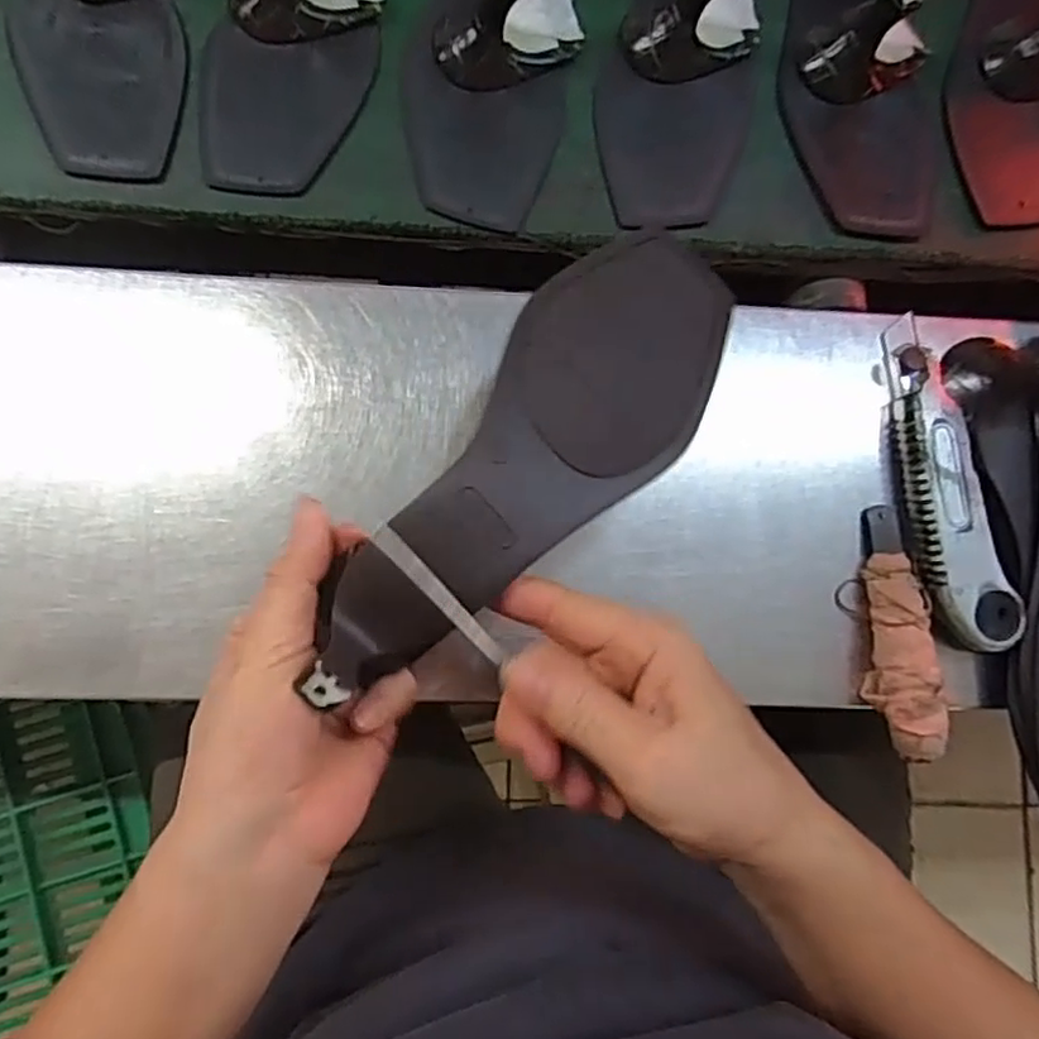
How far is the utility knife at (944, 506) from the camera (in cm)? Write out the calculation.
Edge pixels: (888, 325), (994, 654)
Physical size across the line of sight ≈ 16.6 cm
Size in pixels = √((994 − 888)² + (654 − 325)²) = 346 px
Focal length ≈ 770 px
Distance = focal length × physical size ÷ size in pixels = 770 × 16.6 ÷ 346 = 36.9 cm
